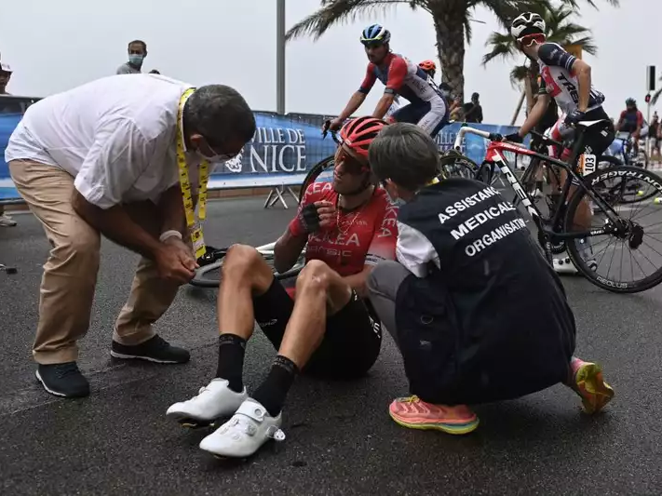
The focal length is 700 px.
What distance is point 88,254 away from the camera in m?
2.78

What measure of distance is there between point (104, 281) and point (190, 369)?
7.30 ft

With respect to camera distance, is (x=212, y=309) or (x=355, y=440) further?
(x=212, y=309)

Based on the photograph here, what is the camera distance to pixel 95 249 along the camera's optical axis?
2.82 meters

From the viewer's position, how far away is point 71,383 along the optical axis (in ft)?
9.35

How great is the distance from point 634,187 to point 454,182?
3.04m

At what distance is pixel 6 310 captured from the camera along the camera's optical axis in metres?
4.26

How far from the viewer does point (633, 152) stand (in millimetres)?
18396

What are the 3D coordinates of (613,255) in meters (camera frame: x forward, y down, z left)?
(5.44, 0.06, -2.19)

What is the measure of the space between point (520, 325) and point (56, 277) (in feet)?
5.81

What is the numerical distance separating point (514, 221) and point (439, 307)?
16.2 inches

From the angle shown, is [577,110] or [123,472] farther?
[577,110]

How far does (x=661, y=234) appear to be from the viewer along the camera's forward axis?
196 inches

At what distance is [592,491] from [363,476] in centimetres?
70

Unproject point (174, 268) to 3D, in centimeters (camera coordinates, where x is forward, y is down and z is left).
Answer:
(279, 8, 62)

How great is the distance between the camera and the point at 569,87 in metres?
5.70

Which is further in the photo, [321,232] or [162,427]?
[321,232]

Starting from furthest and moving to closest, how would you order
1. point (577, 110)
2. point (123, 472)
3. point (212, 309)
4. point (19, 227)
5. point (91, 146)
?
point (19, 227) → point (577, 110) → point (212, 309) → point (91, 146) → point (123, 472)

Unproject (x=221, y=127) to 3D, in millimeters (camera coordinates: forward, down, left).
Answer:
(2580, -442, 404)

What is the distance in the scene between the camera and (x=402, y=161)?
8.18ft

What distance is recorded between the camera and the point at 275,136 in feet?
35.4

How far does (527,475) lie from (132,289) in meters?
1.96

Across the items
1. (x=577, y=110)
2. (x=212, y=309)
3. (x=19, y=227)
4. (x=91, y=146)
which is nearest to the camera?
(x=91, y=146)
